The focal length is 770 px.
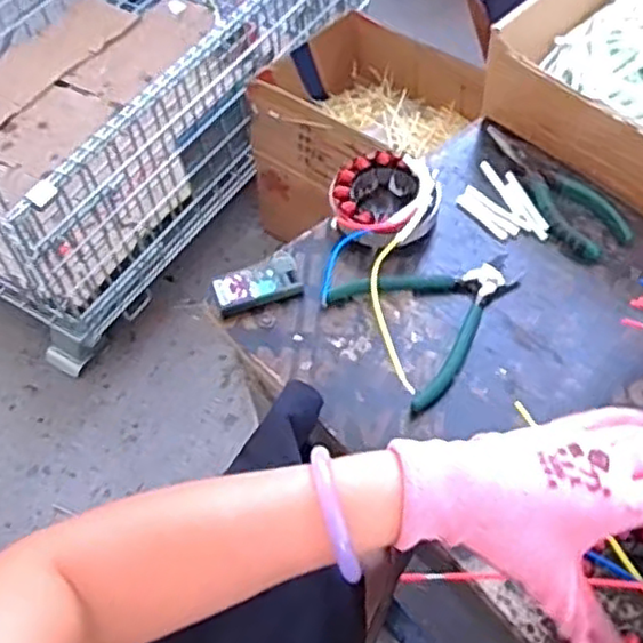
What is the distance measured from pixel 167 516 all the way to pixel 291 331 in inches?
9.25

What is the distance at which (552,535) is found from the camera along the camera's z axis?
37.2cm

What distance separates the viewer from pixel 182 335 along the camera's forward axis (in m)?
1.306

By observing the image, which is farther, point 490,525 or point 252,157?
point 252,157

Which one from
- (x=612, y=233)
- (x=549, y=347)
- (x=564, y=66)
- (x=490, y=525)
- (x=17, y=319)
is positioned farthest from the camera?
(x=17, y=319)

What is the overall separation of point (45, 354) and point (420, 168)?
85.0 cm

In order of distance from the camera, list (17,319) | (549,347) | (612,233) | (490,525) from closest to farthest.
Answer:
(490,525) → (549,347) → (612,233) → (17,319)

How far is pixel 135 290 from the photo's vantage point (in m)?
1.184

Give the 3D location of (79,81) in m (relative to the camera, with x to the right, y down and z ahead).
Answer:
(-0.460, -0.456, 1.484)

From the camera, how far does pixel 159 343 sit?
1294 mm

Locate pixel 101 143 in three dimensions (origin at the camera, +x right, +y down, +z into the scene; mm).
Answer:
(-292, -236, 1033)

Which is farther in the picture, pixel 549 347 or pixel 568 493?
pixel 549 347

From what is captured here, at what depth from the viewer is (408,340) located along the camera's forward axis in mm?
577

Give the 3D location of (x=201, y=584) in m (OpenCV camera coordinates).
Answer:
(-0.061, 0.133, 0.390)

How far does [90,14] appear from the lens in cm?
156.2

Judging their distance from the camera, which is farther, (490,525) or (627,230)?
(627,230)

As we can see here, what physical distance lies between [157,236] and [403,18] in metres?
0.984

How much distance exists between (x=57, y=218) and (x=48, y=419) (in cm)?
36.8

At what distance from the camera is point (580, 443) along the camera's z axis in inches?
15.75

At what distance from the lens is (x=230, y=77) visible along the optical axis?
1.185 meters

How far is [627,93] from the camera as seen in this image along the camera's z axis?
0.677 m

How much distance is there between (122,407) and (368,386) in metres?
0.766

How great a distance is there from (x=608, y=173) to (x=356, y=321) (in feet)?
0.790
